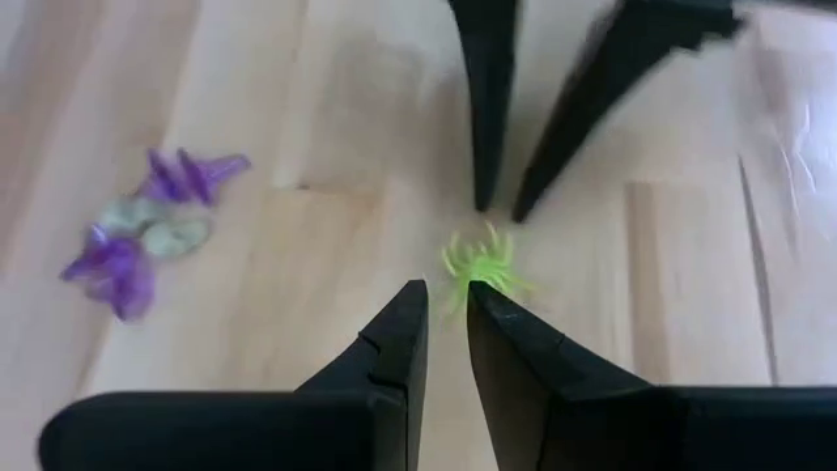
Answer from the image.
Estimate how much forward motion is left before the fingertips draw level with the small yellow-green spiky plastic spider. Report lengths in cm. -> About 3.9 cm.
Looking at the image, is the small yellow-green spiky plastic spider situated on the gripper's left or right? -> Right.
